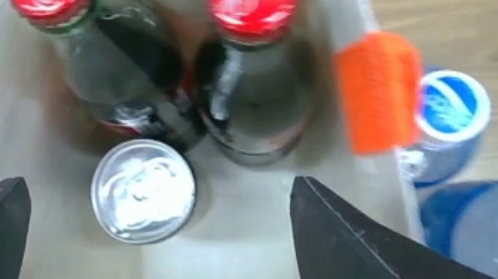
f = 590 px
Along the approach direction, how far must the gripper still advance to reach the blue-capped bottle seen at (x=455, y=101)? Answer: approximately 74 mm
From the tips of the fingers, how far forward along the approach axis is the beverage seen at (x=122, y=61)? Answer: approximately 97 mm
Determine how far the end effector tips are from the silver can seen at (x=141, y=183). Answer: approximately 159 mm
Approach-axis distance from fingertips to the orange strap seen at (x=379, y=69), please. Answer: approximately 52 mm
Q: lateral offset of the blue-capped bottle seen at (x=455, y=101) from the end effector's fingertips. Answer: right 118 mm
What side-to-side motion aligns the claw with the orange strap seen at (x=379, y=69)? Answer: right 71 mm
